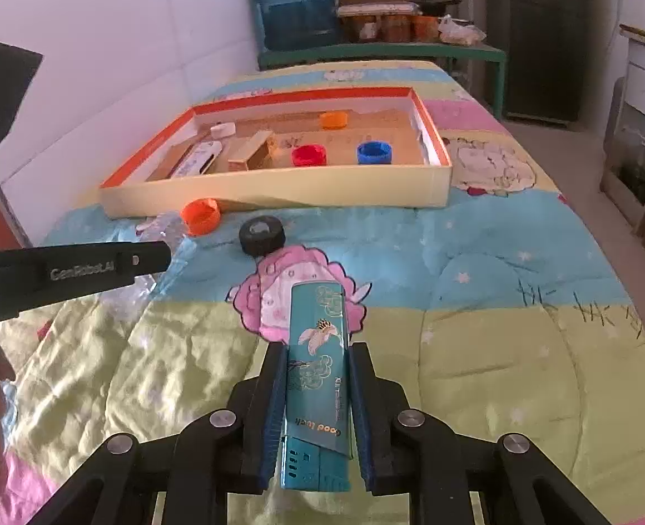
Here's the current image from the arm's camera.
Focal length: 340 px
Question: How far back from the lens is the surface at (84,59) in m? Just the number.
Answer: 0.307

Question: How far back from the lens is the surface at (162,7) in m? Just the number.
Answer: 0.443

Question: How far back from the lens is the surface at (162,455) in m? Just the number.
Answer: 0.062

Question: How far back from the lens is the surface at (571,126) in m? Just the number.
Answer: 1.698

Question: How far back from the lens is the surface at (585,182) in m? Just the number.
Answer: 1.204

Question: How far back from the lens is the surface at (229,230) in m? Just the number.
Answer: 0.240

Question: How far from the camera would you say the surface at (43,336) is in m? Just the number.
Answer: 0.177

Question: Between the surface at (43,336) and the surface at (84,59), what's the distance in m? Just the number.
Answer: 0.359

